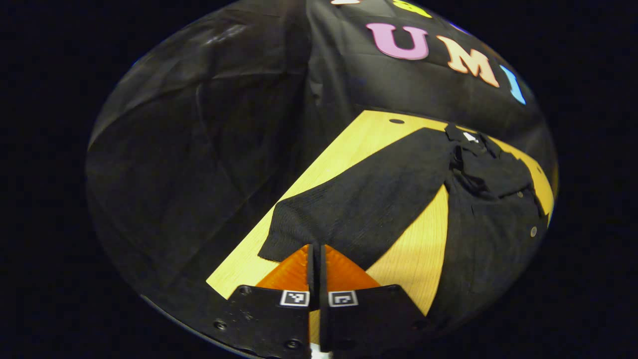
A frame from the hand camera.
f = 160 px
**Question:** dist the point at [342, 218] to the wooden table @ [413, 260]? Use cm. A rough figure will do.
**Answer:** ~9 cm

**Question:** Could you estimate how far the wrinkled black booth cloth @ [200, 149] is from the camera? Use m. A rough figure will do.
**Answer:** Roughly 0.25 m from the viewpoint.

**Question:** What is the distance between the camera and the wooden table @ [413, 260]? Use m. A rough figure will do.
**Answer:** Looks like 0.11 m.

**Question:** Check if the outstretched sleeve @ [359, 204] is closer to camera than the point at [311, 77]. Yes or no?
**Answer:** Yes

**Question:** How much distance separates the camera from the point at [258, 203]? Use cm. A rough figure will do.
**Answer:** 44 cm.

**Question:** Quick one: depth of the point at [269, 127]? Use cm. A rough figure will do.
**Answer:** Approximately 44 cm.

